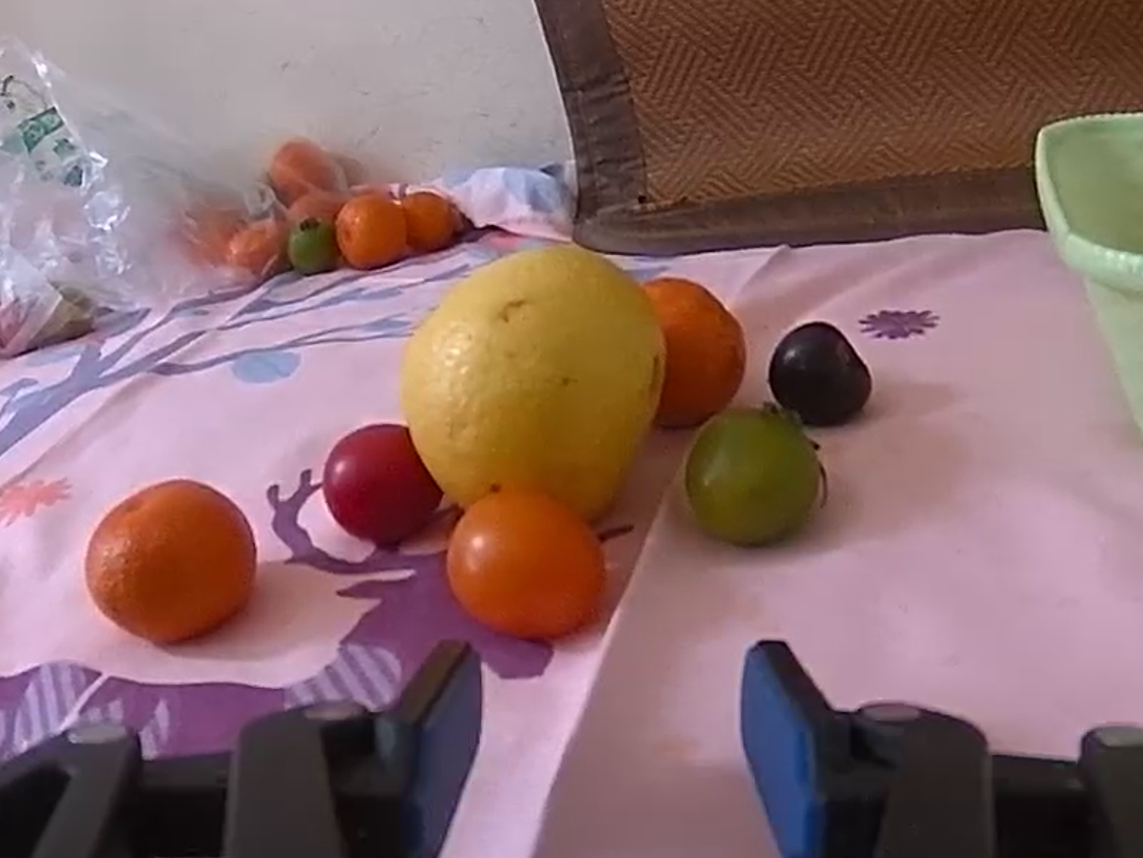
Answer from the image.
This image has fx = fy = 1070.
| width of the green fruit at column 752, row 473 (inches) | 1.1 |
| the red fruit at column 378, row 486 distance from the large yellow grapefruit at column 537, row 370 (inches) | 2.3 |
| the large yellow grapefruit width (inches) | 2.2 |
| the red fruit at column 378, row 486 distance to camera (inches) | 9.8 |
